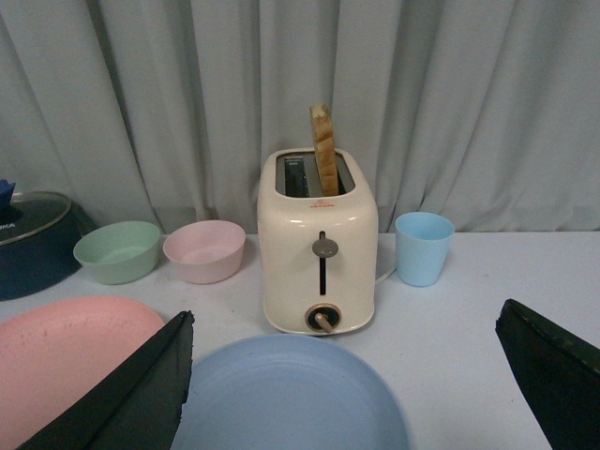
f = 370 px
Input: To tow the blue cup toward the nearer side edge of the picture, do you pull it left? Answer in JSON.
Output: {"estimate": "no"}
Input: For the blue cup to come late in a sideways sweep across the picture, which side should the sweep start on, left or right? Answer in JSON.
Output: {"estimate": "left"}
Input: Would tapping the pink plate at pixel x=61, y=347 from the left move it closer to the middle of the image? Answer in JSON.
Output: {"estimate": "yes"}
